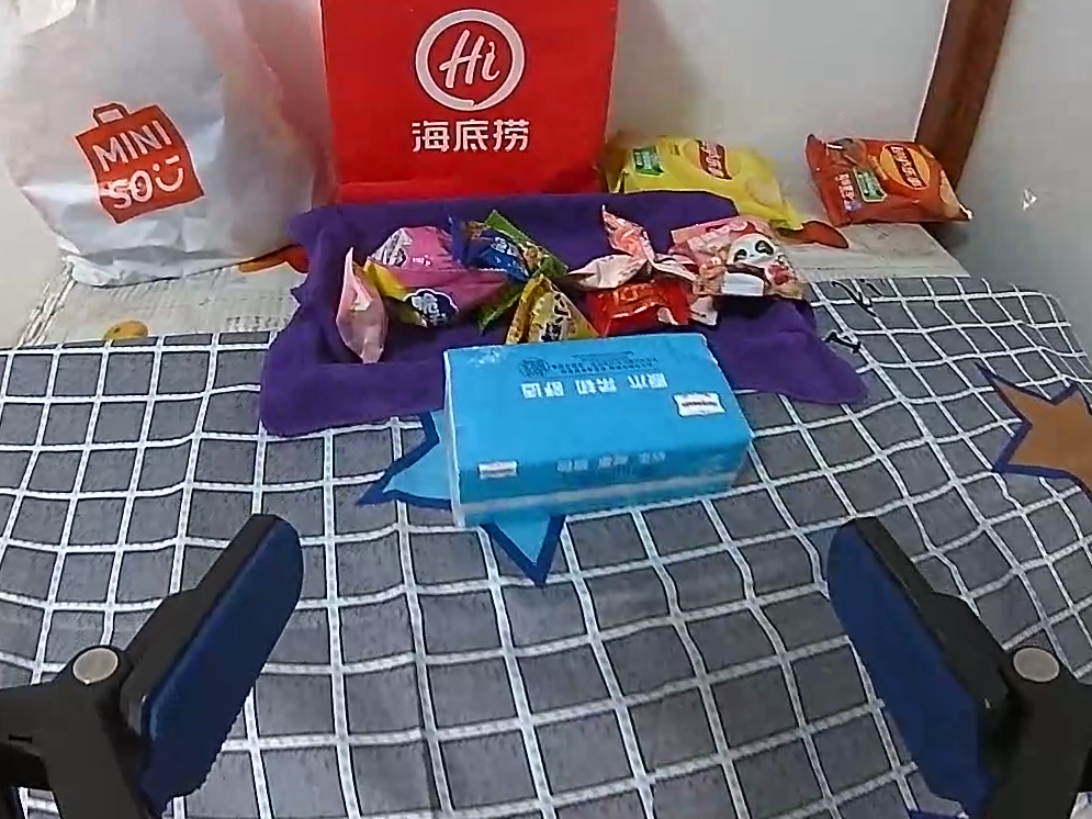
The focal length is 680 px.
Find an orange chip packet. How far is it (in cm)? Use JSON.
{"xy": [885, 179], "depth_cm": 67.2}
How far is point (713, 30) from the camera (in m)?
0.628
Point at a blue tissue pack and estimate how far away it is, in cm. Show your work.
Position in the image: (594, 429)
Edges: (448, 438), (743, 417)
Apparent size = √((743 - 448)² + (438 - 417)²) = 296 px
True size ≈ 15.5 cm
Depth = focal length × true size / apparent size = 680 × 15.5 / 296 = 35.6 cm
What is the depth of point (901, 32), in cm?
66.6
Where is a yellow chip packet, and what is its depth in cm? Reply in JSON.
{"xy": [704, 171], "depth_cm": 62.5}
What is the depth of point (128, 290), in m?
0.490
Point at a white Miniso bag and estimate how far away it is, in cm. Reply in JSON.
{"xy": [122, 100], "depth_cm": 38.9}
